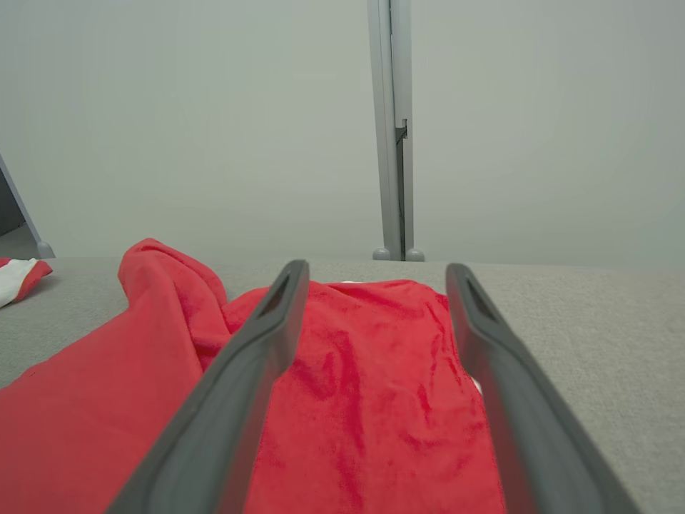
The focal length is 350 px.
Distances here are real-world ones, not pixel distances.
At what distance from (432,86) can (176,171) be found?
567mm

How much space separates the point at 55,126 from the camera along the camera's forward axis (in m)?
0.834

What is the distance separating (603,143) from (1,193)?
2.589m

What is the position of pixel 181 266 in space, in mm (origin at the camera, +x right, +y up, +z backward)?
(-154, -9, -354)

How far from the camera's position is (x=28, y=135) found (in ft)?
2.854

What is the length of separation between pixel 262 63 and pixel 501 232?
542mm

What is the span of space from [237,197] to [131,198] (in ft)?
0.928

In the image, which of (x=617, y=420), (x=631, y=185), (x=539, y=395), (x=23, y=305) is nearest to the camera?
(x=539, y=395)

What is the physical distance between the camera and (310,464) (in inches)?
7.85

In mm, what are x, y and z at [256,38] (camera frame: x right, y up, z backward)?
(-150, 384, -620)

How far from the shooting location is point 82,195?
2.979ft

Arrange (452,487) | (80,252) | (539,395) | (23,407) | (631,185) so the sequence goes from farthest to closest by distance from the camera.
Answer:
(80,252) > (631,185) > (23,407) > (452,487) > (539,395)

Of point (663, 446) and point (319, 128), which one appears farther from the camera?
point (319, 128)

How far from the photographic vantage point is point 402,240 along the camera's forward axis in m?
0.733

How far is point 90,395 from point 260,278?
197mm

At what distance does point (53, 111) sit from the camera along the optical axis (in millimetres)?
814

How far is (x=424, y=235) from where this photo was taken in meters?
0.697

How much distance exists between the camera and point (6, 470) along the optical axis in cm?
21.2

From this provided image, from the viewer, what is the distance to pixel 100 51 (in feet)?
2.353

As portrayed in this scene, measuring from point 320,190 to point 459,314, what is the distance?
64.9 cm

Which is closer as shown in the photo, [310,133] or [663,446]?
[663,446]

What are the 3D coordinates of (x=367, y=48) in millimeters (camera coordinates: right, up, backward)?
(41, 349, -576)

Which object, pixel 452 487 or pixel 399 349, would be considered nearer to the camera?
pixel 452 487
